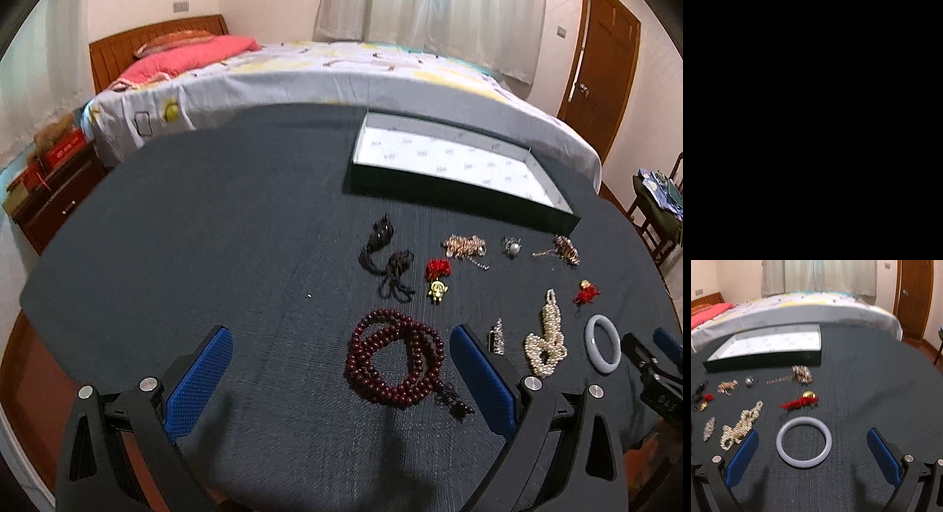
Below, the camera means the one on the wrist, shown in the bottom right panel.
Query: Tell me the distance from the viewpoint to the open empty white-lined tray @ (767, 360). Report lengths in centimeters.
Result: roughly 27.9 cm
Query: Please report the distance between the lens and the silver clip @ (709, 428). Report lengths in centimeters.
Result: roughly 15.7 cm
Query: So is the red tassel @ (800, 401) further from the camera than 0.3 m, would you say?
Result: no
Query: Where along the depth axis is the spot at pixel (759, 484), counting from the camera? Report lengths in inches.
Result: roughly 4.4 in
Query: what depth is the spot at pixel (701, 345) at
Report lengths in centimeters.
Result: roughly 62.2 cm
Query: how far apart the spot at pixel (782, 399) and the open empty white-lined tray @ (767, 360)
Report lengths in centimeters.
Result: roughly 11.5 cm
